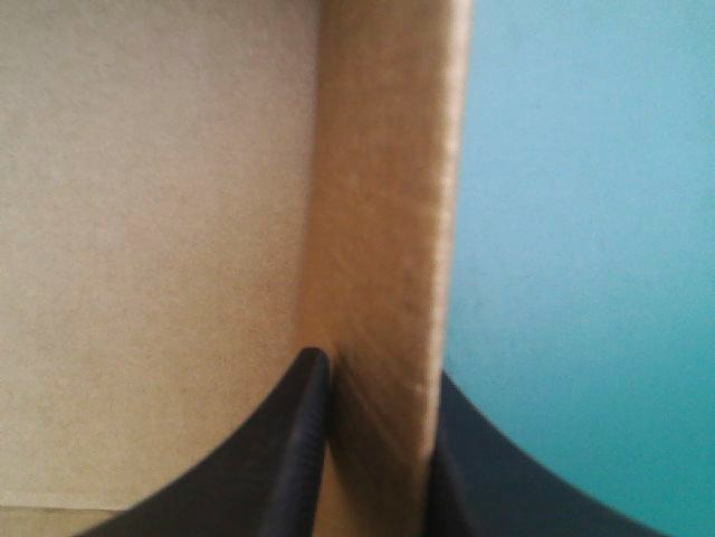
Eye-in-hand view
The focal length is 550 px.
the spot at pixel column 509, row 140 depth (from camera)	197 mm.
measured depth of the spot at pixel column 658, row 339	210 mm.
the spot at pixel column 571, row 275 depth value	203 mm.
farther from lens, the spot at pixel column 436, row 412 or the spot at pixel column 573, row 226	The spot at pixel column 573, row 226.
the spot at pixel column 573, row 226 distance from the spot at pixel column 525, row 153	32 mm.
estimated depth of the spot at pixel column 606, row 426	210 mm.
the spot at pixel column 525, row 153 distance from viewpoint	198 mm.
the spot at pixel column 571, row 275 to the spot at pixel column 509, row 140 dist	55 mm.
